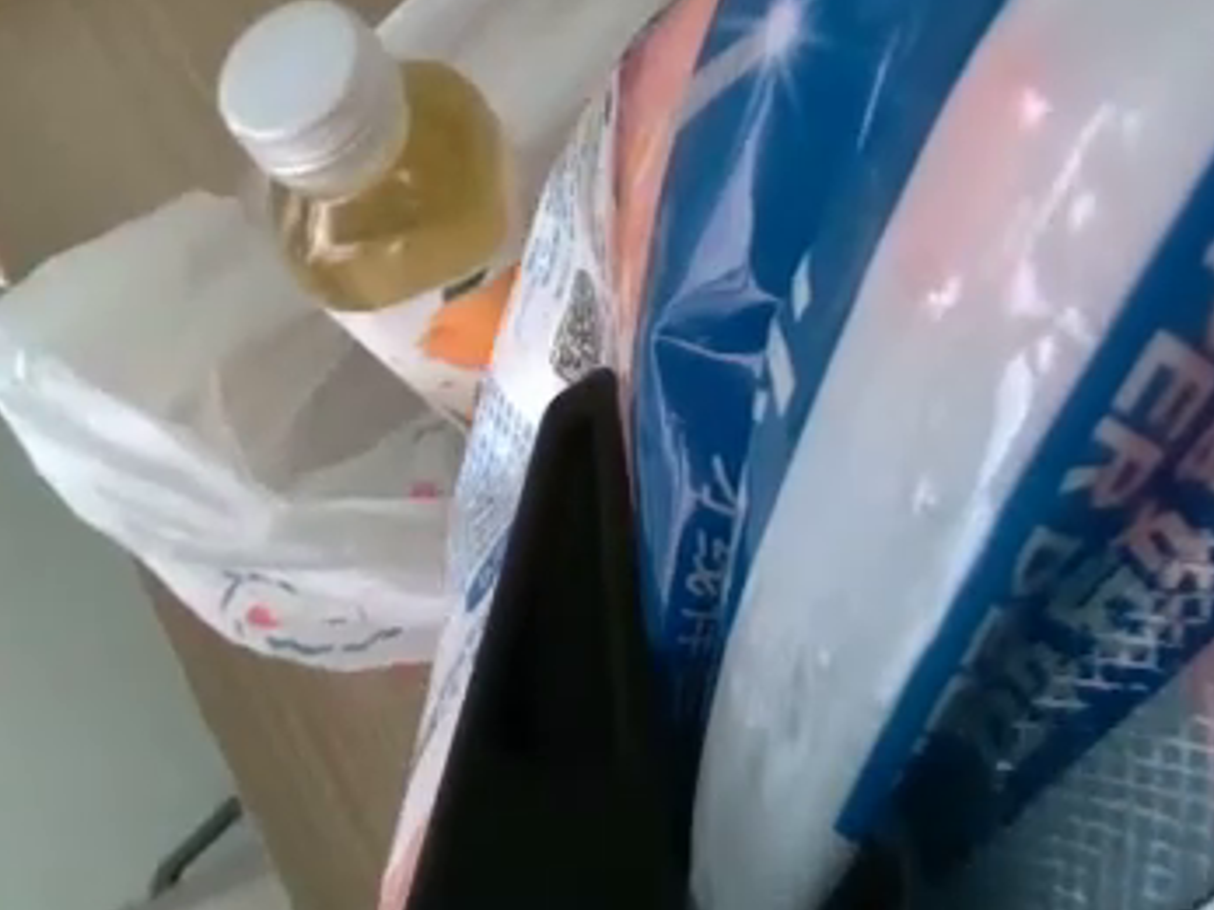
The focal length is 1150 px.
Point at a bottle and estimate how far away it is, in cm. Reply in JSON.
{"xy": [365, 127], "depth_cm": 25.1}
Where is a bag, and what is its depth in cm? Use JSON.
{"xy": [218, 432], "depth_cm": 32.9}
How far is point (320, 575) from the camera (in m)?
0.307
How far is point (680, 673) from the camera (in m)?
0.081
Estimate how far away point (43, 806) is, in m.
1.357
